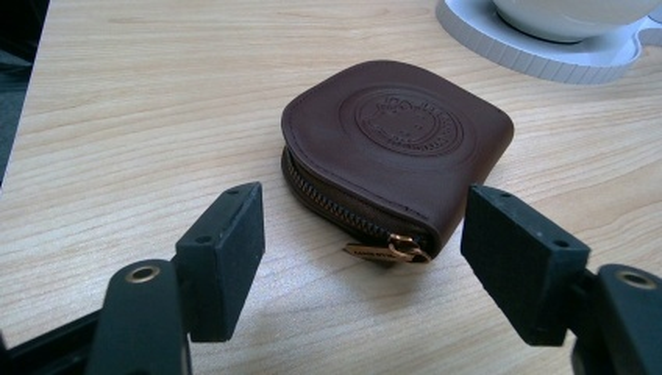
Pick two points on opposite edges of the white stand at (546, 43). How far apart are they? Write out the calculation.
True size ≈ 15.2 cm
Opposite edges: (450, 33), (639, 53)
Size in the image = √((639 - 450)² + (53 - 33)²) = 190 px
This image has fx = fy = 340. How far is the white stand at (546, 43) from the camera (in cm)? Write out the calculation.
Distance from the camera = focal length · true size / size in the image = 340 · 15.2 / 190 = 27.2 cm
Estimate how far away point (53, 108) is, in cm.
17.0
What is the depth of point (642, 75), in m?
0.278
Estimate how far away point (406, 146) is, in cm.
13.8
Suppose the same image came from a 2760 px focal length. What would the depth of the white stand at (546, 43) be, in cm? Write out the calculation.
Distance from the camera = focal length · true size / size in the image = 2760 · 15.2 / 190 = 220.8 cm
